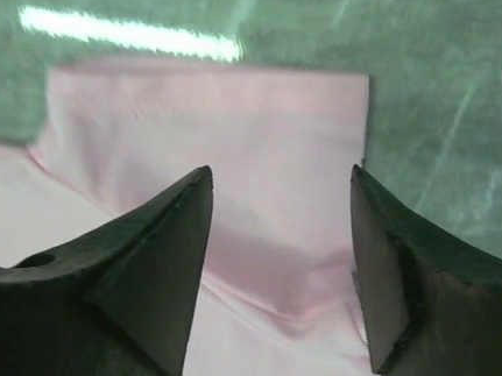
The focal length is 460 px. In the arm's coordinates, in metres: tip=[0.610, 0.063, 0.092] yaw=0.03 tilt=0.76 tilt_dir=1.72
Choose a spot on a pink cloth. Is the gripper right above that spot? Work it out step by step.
Pink cloth: at (277, 338)
Going straight down, the gripper lands at: (302, 143)
Offset right in the image ≈ -0.014 m
Offset up in the image ≈ -0.104 m
Image right, in the arm's axes = (cos(yaw), sin(yaw)) = (cos(0.03), sin(0.03)) = (1.000, 0.030)
Image up, in the arm's axes = (-sin(yaw), cos(yaw)) = (-0.030, 1.000)
Move = offset right · image right + offset up · image up = -0.014 · (1.000, 0.030) + (-0.104) · (-0.030, 1.000) = (-0.011, -0.104) m
Target = tip + move = (0.610, 0.063) + (-0.011, -0.104) = (0.599, -0.041) m
Distance to move = √((-0.011)² + (-0.104)²) = 0.105 m
Lined up (within 0.02 m)? 0.105 ≥ 0.02, so no
